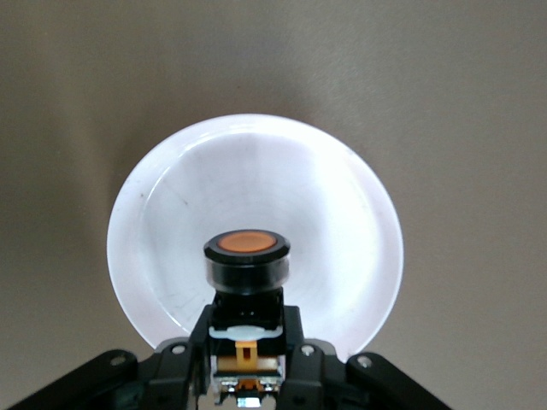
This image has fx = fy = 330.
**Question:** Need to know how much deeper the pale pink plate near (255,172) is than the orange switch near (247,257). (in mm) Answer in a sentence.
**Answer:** The range offset of the pale pink plate near (255,172) beyond the orange switch near (247,257) is 76 mm.

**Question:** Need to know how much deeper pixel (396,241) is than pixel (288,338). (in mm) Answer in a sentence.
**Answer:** The range offset of pixel (396,241) beyond pixel (288,338) is 76 mm.

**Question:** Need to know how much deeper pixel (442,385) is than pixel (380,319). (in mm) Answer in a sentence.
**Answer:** The range offset of pixel (442,385) beyond pixel (380,319) is 37 mm.

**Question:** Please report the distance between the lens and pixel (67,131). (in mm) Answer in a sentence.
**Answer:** The camera is separated from pixel (67,131) by 206 mm.

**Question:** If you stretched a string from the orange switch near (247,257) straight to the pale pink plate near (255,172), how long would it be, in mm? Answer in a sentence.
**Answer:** The vector from the orange switch near (247,257) to the pale pink plate near (255,172) has a length of 86 mm.

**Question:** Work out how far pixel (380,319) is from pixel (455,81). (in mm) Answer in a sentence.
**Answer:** As the crow flies, pixel (380,319) to pixel (455,81) is 153 mm.

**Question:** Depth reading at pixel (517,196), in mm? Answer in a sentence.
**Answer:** From the viewpoint of this photo, pixel (517,196) is 210 mm away.

